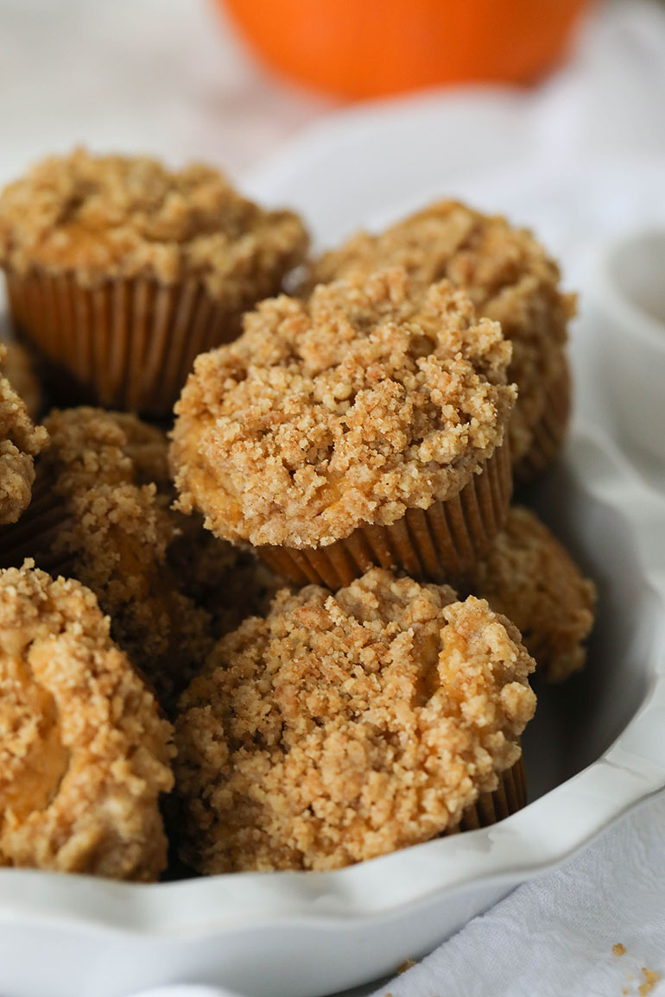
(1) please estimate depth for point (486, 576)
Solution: It's roughly 36.2 cm from the lens.
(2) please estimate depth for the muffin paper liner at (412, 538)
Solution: It's roughly 33.3 cm from the lens.
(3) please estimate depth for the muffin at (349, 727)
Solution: It's roughly 30.5 cm from the lens.
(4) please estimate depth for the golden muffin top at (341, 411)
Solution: It's roughly 32.5 cm from the lens.
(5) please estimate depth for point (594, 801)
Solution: It's roughly 30.2 cm from the lens.
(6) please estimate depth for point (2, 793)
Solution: It's roughly 28.3 cm from the lens.
